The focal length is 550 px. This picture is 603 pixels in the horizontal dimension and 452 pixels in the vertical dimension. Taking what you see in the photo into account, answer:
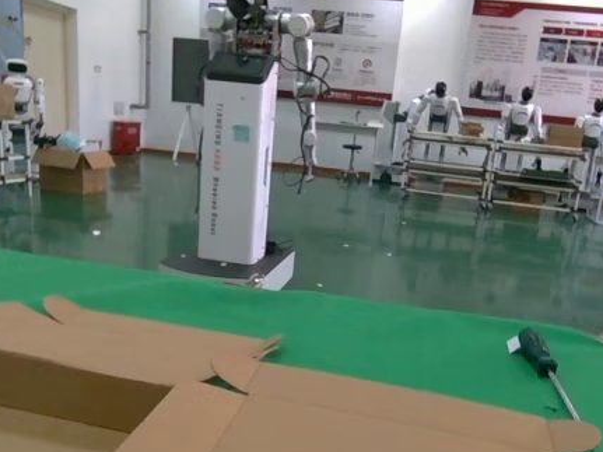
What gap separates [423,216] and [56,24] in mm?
4389

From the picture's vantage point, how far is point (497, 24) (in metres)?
6.306

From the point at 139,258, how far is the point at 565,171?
472.8 cm

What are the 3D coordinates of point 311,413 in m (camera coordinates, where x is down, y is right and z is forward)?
(0.143, 0.007, 0.407)

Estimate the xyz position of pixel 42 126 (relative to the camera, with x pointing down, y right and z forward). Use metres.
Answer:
(-0.959, -2.520, 5.548)

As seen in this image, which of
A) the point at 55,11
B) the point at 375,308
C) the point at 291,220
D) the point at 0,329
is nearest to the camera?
the point at 0,329

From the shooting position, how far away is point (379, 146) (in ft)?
21.588

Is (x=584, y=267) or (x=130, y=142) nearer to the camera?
(x=584, y=267)

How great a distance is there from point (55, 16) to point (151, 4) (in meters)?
1.249

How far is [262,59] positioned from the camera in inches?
103.53

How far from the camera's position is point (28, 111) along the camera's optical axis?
5.309m

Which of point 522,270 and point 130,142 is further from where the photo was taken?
point 130,142

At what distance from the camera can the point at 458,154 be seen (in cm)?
633.0

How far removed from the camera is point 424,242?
441.3cm

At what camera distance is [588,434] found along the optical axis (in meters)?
0.391

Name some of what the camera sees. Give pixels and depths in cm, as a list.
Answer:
- screwdriver (542, 361): 61.1 cm

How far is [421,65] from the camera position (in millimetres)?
6507

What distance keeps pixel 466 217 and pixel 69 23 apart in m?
4.797
